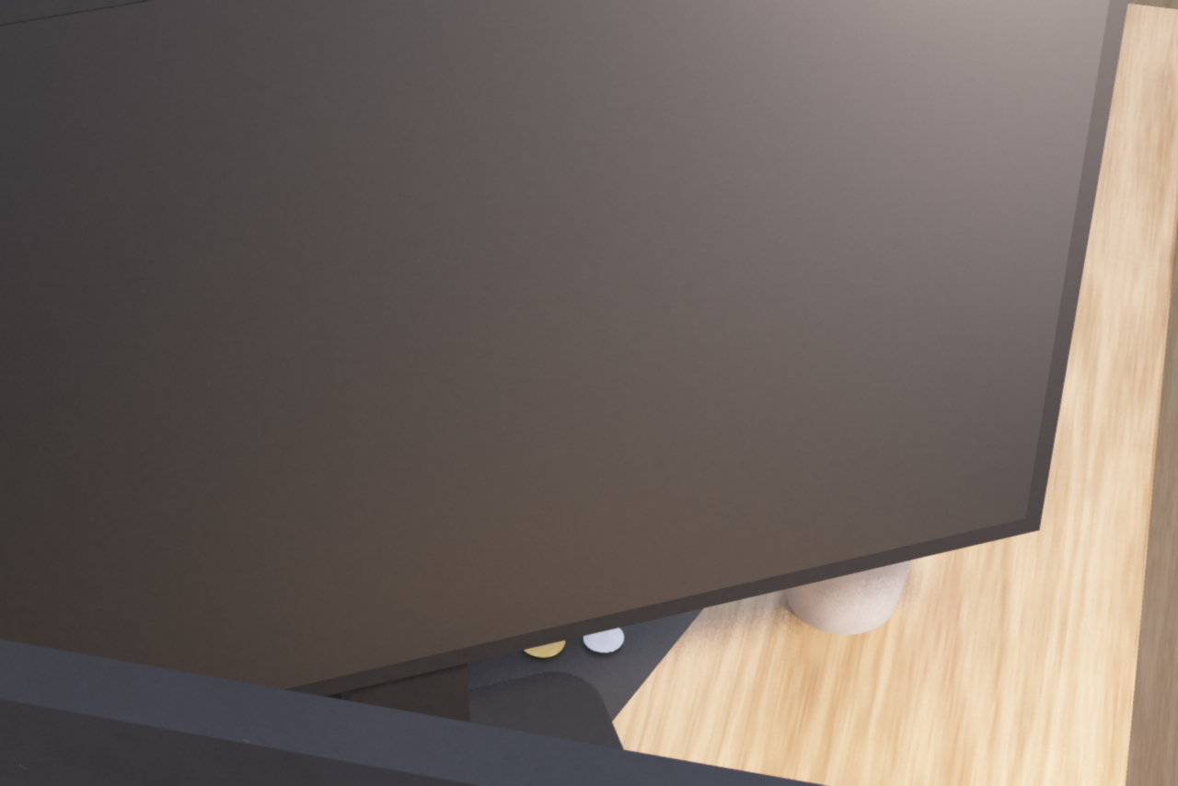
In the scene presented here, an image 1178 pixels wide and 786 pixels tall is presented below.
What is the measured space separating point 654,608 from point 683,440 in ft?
0.337

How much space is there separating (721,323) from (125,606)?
0.274 meters

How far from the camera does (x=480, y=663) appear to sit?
1.325m

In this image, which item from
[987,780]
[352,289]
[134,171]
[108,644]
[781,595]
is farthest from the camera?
[781,595]

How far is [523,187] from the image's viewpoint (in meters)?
0.985

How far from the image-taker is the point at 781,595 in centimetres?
136.3

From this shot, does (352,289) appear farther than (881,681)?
No

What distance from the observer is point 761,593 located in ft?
3.884

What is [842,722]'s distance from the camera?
129.6 cm

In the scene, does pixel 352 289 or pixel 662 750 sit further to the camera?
pixel 662 750

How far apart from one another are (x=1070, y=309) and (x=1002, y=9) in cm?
17.5

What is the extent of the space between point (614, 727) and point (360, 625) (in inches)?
8.34

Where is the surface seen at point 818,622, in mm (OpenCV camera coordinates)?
(120, 120, 1339)

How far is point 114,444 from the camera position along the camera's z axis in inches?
39.58

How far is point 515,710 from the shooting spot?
50.70 inches

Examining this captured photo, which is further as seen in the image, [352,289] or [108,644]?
[108,644]

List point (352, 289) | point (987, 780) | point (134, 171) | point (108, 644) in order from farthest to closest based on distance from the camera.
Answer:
point (987, 780) > point (108, 644) > point (352, 289) > point (134, 171)

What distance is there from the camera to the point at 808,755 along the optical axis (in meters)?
1.280

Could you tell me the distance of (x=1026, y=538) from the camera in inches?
54.91

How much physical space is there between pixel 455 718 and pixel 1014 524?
279mm

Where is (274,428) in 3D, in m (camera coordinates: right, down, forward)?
(-0.126, 0.014, 1.026)

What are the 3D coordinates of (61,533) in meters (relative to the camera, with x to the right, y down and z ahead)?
(-0.212, 0.056, 1.027)

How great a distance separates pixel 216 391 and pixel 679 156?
20.4cm
